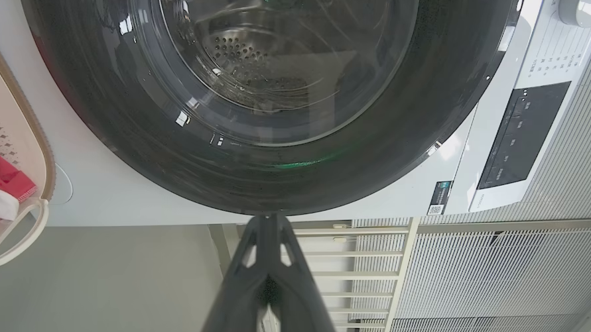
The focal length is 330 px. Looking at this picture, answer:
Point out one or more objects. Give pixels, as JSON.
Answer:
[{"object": "door", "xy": [267, 73]}]

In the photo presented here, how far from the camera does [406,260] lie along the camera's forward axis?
1775mm

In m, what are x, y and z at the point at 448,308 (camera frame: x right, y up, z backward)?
(1.009, -0.944, -2.120)

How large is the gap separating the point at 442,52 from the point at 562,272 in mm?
2242

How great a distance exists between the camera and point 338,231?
1.718 metres

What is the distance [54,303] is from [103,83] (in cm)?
51.3

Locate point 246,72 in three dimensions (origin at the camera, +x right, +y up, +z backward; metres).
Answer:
(-0.066, 0.125, -0.442)

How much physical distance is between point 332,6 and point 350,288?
1.853 meters

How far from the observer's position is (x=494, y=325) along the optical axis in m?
2.208

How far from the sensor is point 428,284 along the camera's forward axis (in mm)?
1999

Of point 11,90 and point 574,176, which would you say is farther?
point 574,176

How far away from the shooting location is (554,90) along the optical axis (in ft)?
1.330

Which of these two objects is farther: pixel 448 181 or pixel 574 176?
pixel 574 176

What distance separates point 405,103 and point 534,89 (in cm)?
15.0

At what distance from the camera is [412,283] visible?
2000mm

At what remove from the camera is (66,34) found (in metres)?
0.342

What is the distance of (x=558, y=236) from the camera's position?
178.6cm

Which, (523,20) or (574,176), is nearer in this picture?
(523,20)
